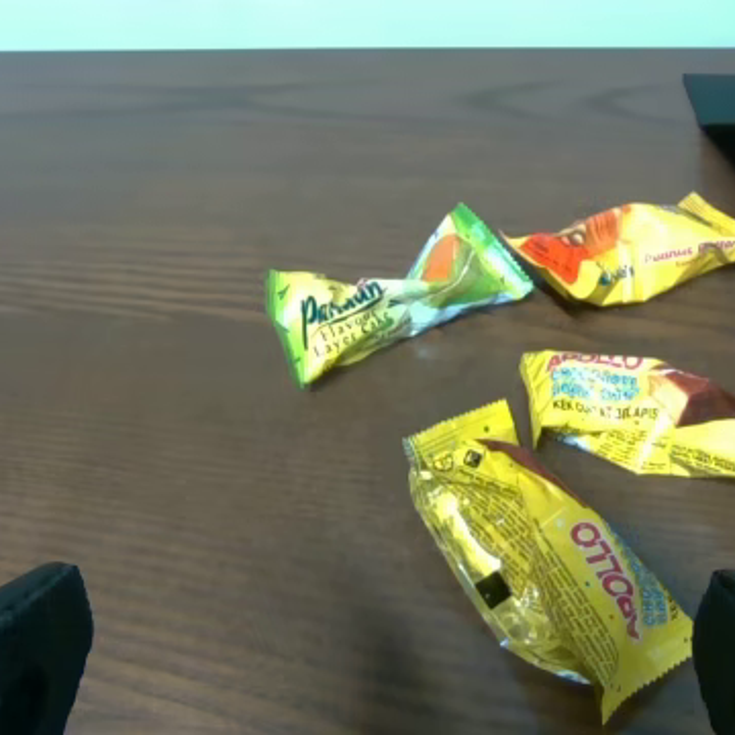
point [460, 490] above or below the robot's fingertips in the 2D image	above
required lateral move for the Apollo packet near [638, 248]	right
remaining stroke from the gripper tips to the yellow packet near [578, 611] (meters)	0.076
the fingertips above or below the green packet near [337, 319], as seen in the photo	below
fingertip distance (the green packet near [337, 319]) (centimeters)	20.7
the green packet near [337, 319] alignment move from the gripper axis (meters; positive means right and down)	[-0.021, 0.037]
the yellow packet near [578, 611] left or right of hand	right
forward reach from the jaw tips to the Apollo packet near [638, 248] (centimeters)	23.4
